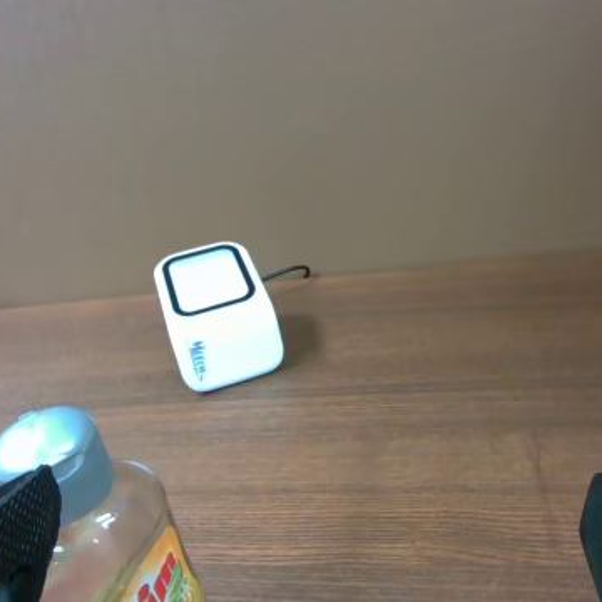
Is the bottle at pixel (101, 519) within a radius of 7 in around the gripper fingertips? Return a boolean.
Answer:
True
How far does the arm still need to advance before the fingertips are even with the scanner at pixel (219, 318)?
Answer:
331 mm.
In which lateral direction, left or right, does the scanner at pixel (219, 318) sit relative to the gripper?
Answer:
Should be left.
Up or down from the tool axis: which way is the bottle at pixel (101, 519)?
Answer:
In the gripper's own frame, pointing straight at the bottle at pixel (101, 519) requires the gripper to move down.
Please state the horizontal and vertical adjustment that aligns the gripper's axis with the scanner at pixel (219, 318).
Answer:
Move the gripper 86 mm to the left and 130 mm down.
